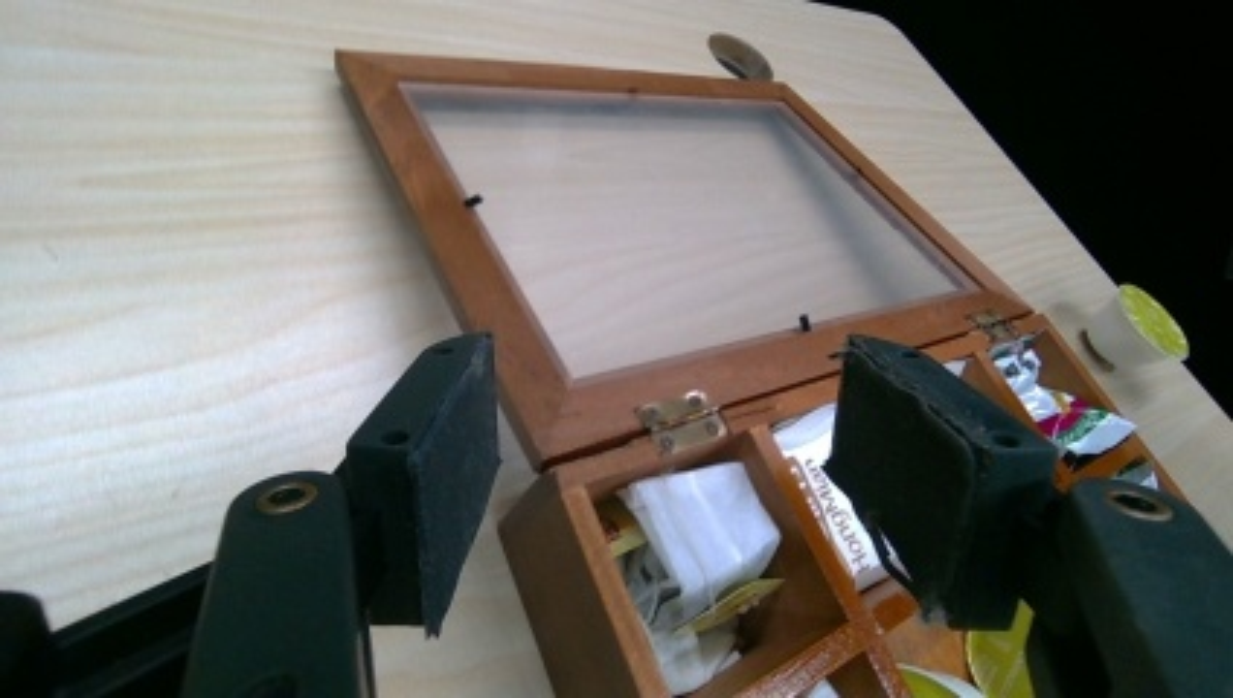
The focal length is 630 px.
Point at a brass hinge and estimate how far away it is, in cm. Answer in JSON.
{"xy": [681, 423], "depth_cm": 17.5}
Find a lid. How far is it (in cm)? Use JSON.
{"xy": [673, 239], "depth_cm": 29.1}
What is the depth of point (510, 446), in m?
0.205
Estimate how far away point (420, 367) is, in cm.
8.7
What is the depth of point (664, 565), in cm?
15.6
